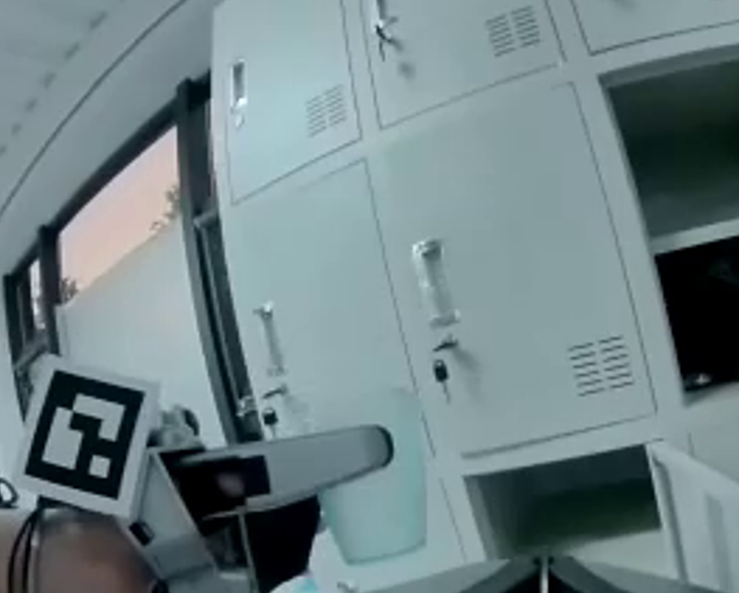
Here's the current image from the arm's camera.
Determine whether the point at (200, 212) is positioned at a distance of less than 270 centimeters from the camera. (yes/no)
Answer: yes
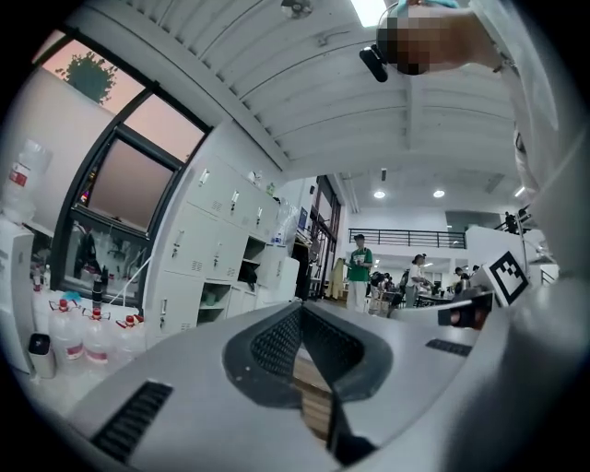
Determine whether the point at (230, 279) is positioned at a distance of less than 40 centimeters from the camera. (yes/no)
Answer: no
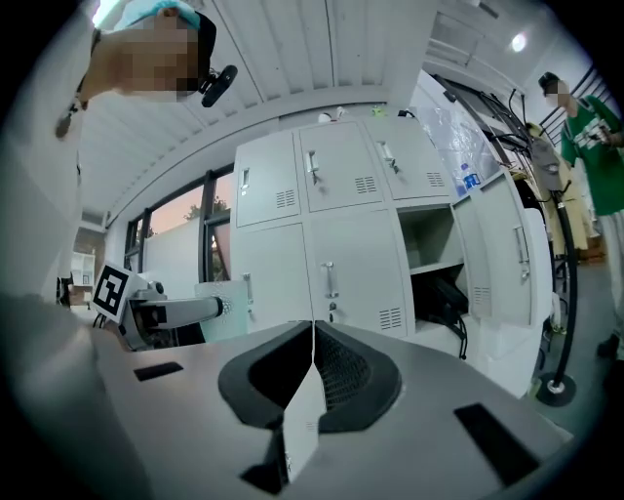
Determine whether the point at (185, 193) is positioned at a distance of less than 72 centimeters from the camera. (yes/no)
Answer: no
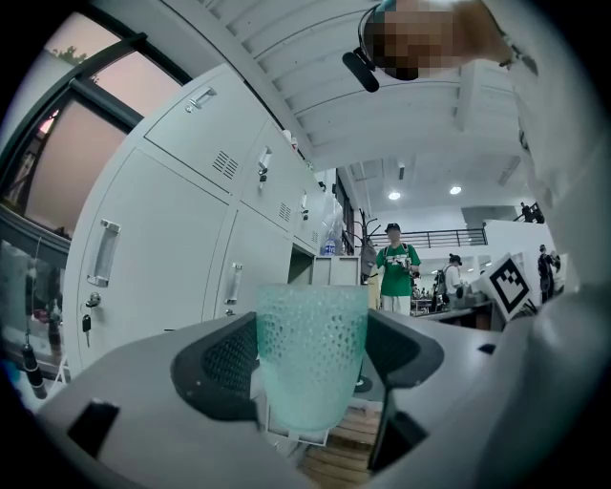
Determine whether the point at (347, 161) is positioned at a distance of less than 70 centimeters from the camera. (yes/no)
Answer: no
